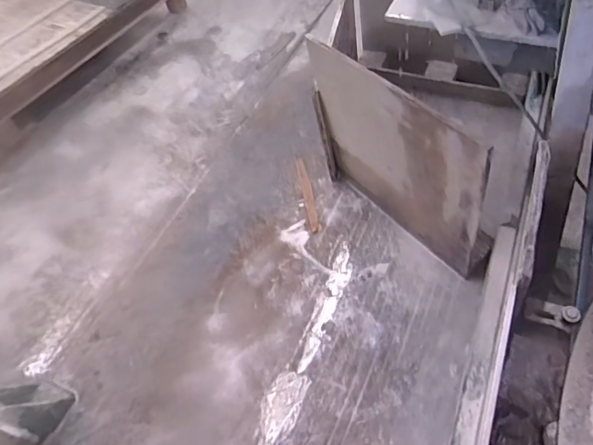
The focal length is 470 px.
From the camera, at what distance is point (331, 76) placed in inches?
44.27

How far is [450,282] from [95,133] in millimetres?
1436

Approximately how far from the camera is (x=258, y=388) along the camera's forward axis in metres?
1.282

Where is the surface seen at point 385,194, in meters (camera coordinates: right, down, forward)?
(0.273, -0.084, 1.386)

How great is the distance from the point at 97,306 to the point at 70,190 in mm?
506

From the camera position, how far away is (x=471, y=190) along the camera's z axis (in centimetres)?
96.9

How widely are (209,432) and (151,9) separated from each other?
72.20 inches

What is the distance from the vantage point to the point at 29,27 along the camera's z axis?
6.341 feet

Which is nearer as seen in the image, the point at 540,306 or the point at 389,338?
the point at 540,306

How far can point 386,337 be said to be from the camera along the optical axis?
1.291 m

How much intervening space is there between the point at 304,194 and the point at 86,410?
2.733 feet

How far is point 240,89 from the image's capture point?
190.5 centimetres

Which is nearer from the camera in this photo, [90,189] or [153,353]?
[153,353]

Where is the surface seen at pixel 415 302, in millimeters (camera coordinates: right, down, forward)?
(340, 223, 1318)

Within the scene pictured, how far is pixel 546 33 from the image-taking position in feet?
2.576

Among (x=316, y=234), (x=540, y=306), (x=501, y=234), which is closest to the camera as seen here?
(x=540, y=306)

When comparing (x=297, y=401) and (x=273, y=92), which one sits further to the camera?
(x=273, y=92)

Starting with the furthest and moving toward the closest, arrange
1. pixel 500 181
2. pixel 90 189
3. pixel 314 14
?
pixel 314 14, pixel 90 189, pixel 500 181

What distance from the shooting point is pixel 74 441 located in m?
1.317

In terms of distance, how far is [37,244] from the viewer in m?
1.701

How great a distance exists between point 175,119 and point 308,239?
759 millimetres

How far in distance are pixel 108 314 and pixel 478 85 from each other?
55.08 inches

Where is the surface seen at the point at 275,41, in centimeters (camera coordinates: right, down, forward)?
(-8.7, -80.1, 203.0)
